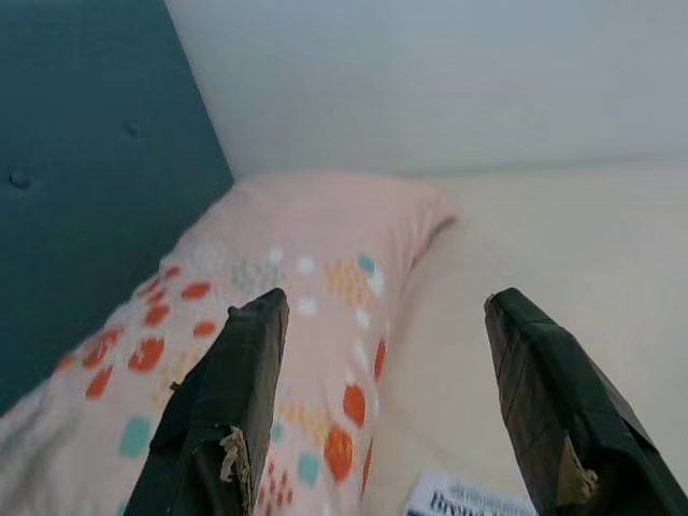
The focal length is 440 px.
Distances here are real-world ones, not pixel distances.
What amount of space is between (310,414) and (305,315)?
0.10 m

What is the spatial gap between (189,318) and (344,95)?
23.10 inches

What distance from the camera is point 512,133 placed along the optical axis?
0.82 meters

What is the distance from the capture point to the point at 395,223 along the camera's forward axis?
58.6 centimetres

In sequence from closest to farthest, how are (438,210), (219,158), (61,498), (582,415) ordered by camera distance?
(582,415) < (61,498) < (438,210) < (219,158)

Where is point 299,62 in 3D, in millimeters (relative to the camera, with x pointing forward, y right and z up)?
(830, -82, 358)

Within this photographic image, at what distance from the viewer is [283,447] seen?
0.31 meters

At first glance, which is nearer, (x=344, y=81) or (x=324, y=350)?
(x=324, y=350)

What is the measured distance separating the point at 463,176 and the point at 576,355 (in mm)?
821

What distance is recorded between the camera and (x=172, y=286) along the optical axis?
462mm

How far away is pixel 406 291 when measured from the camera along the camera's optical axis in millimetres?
601

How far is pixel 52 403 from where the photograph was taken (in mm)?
359

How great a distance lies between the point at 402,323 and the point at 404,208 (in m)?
0.17

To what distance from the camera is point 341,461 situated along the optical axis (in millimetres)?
319

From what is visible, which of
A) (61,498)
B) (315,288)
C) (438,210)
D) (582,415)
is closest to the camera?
(582,415)

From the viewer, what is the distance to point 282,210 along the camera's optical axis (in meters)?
0.56

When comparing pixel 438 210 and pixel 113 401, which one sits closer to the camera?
pixel 113 401

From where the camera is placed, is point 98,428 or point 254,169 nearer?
point 98,428

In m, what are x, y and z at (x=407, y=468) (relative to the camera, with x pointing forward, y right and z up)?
(0.396, 0.059, -0.195)

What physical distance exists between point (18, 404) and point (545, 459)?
1.490 ft

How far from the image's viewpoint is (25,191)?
0.56 m

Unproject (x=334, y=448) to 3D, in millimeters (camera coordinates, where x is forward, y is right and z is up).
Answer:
(321, -6, -144)

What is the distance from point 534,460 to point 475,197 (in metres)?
0.75
